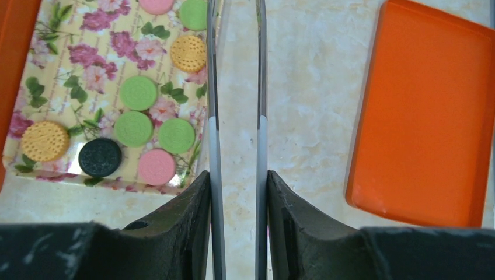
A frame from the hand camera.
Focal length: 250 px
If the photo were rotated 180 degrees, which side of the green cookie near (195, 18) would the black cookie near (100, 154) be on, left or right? right
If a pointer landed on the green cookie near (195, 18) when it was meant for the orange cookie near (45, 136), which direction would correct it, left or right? left
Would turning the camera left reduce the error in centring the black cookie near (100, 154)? yes
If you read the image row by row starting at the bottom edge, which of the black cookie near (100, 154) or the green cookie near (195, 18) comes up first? the black cookie
